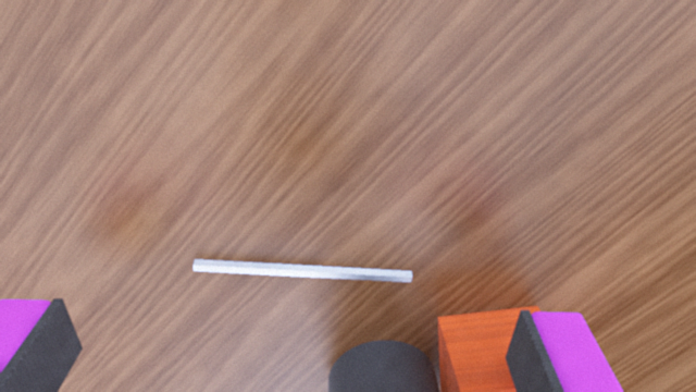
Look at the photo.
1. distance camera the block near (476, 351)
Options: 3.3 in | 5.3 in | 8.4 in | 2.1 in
5.3 in
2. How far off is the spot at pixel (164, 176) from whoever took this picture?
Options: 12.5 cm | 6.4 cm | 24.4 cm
12.5 cm
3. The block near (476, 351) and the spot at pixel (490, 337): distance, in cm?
0.7 cm
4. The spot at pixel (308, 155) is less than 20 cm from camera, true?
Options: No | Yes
Yes
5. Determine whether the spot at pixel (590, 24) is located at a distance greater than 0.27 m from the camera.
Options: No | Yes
No
